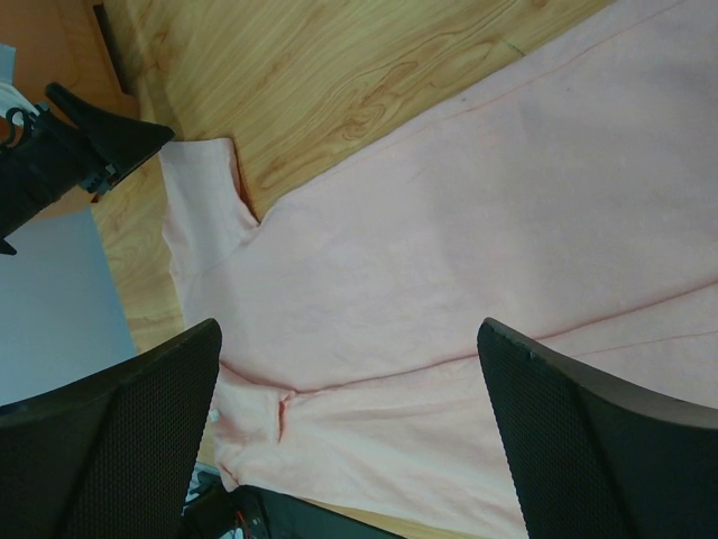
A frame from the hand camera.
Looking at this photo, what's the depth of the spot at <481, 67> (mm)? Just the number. 252
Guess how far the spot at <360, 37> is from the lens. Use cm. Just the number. 30.5
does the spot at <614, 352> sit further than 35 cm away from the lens No
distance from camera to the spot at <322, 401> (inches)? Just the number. 17.3
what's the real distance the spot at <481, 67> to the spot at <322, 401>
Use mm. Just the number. 332
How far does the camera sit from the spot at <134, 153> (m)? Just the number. 0.448
